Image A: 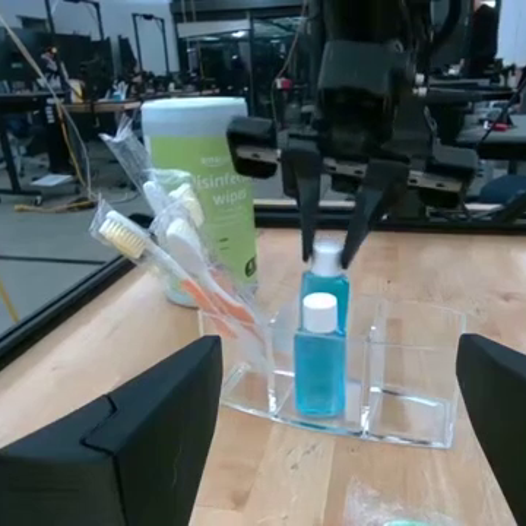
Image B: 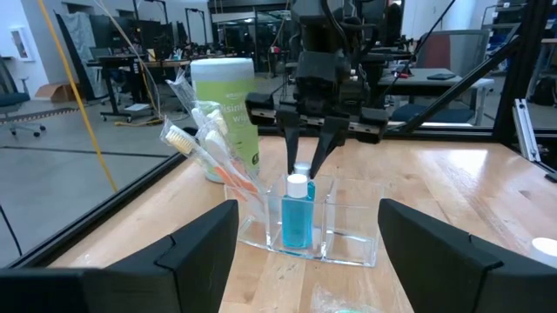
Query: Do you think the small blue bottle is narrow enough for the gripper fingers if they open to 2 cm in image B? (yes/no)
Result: No
